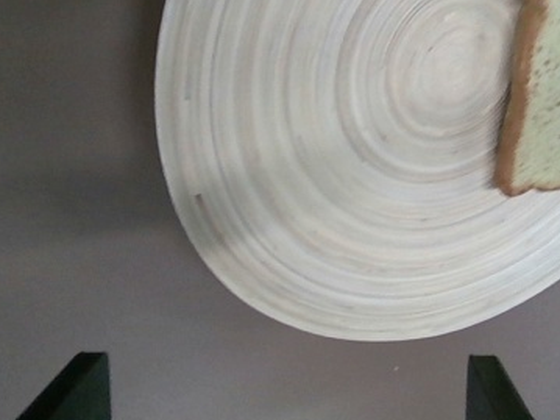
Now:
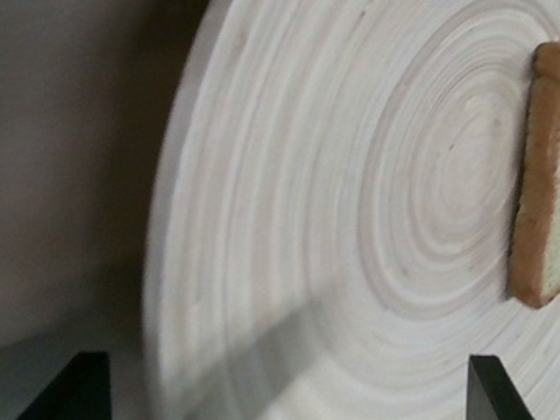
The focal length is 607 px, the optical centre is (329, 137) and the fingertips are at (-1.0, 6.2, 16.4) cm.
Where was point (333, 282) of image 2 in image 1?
[313, 128]
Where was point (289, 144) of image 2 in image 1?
[265, 20]
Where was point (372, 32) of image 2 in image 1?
out of view
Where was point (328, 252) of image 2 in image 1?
[307, 104]
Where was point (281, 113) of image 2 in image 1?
out of view
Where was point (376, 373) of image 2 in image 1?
[351, 205]
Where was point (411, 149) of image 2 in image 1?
[386, 43]
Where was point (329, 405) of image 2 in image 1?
[306, 212]
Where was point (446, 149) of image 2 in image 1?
[425, 50]
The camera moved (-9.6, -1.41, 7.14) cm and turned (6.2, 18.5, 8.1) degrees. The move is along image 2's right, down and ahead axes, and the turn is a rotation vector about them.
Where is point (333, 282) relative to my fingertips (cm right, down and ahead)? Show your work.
Match in image 1: (313, 128)
Lens distortion: small
Without the rotation = (313, 128) rotated by (-6.2, -18.5, -8.1) degrees = (112, 213)
Disparity in x = 112 - 333 = -221 px
Pixels from centre = 112 - 329 = -217 px
Depth = (focal length × move right - pixels from centre × move ahead) / disparity = (607 × (-9.6) - (-217) × 7.14) / (-221) = (-5827.2 - (-1549.38)) / (-221) = -4277.82 / (-221) = 19.4 cm
Right of the camera = (x - centre x) × depth / focal length = (333 - 329) × 19.4 / 607 = 0.1 cm
Down from the camera = (y - centre y) × depth / focal length = (282 - 137) × 19.4 / 607 = 4.6 cm
Offset = (right, down, depth) - fingertips = (0.1, 4.6, 19.4) - (-1.0, 6.2, 16.4) = (1.1, -1.6, 3.0) cm
Between the fingers? no
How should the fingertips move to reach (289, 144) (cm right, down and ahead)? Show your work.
Match in image 1: (265, 20)
Lens distortion: small
Without the rotation = (265, 20) rotated by (-6.2, -18.5, -8.1) degrees = (42, 105)
Disparity in x = 42 - 289 = -247 px
Pixels from centre = 42 - 329 = -287 px
Depth = (focal length × move right - pixels from centre × move ahead) / disparity = (607 × (-9.6) - (-287) × 7.14) / (-247) = (-5827.2 - (-2049.18)) / (-247) = -3778.02 / (-247) = 15.3 cm
Right of the camera = (x - centre x) × depth / focal length = (289 - 329) × 15.3 / 607 = -1.0 cm
Down from the camera = (y - centre y) × depth / focal length = (144 - 137) × 15.3 / 607 = 0.2 cm
Offset = (right, down, depth) - fingertips = (-1.0, 0.2, 15.3) - (-1.0, 6.2, 16.4) = (0.0, -6.0, -1.1) cm
Between the fingers? no
